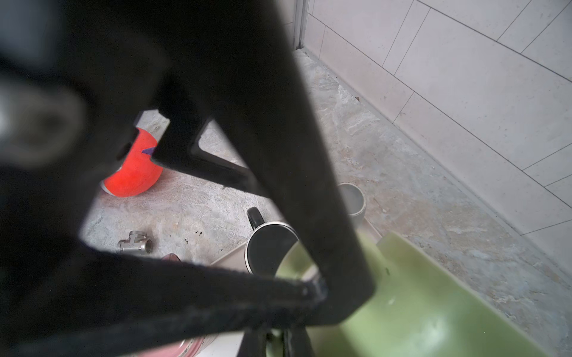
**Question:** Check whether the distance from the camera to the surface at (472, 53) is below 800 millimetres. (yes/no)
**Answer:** Yes.

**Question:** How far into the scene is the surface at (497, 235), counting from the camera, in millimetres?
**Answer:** 379 millimetres.

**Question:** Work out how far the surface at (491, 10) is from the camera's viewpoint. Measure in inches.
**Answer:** 12.3 inches.

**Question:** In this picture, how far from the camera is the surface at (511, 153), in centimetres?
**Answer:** 36.3 centimetres.

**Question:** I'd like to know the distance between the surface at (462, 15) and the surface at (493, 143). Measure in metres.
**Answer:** 0.219 metres.

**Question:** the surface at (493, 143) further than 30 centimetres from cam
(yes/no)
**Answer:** Yes.

